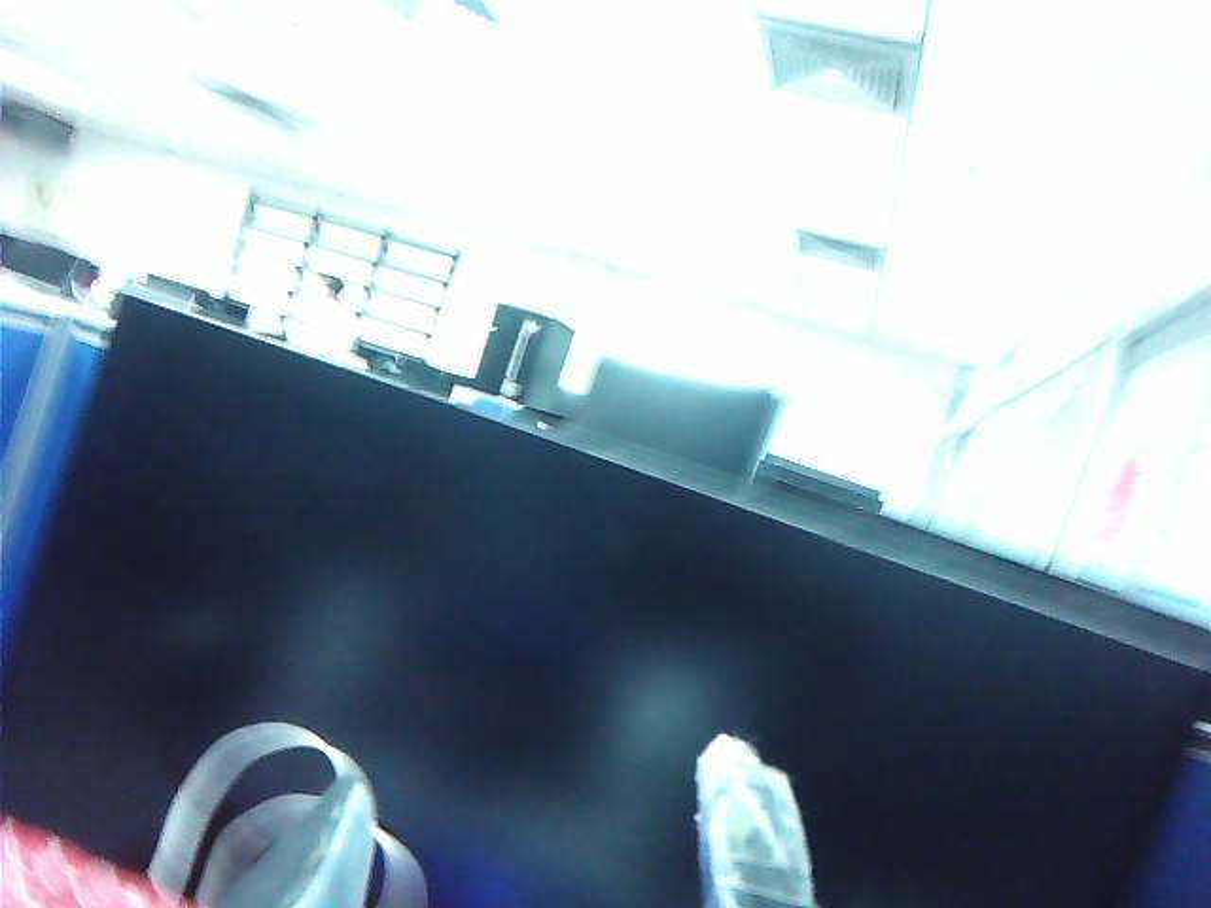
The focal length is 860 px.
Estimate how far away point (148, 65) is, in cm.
557.2
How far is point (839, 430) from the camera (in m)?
6.241
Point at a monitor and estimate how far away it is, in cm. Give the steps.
Location: (606, 642)
Opposite edges: (39, 555), (1133, 878)
Size in pixels = √((1133 − 39)² + (878 − 555)²) = 1141 px
Actual size ≈ 59.6 cm
Distance = focal length × actual size ÷ size in pixels = 860 × 59.6 ÷ 1141 = 44.9 cm
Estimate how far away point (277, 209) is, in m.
5.906
